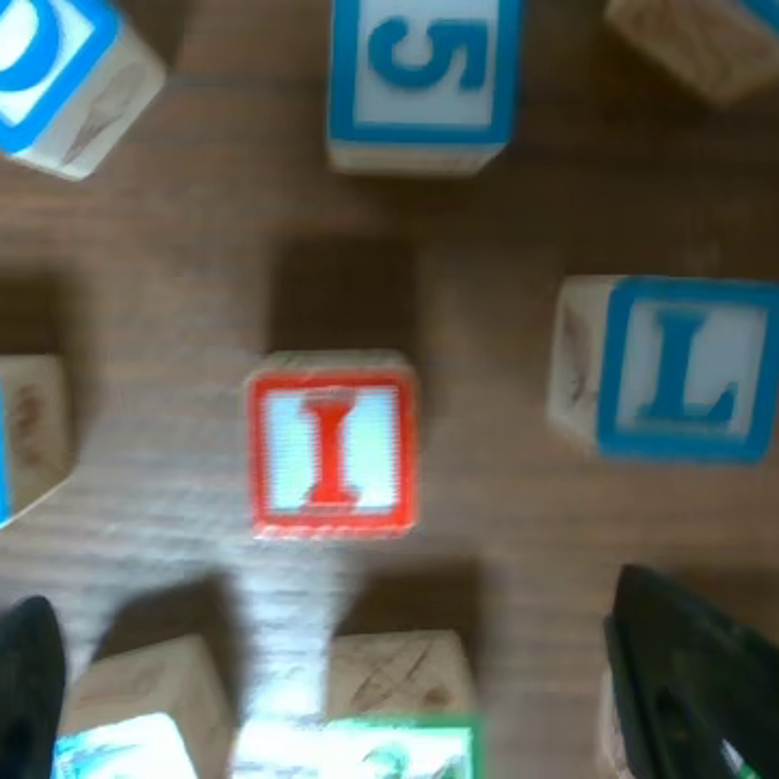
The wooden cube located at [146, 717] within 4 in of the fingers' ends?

yes

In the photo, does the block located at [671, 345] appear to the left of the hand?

no

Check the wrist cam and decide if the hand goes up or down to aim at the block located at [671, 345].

up

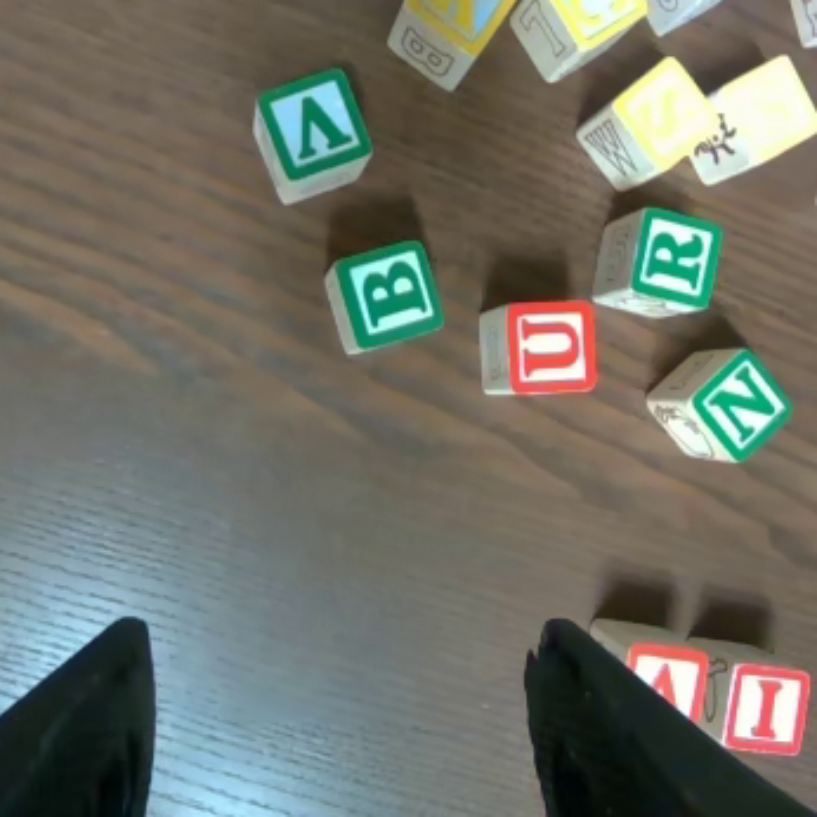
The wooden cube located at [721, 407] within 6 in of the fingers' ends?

no

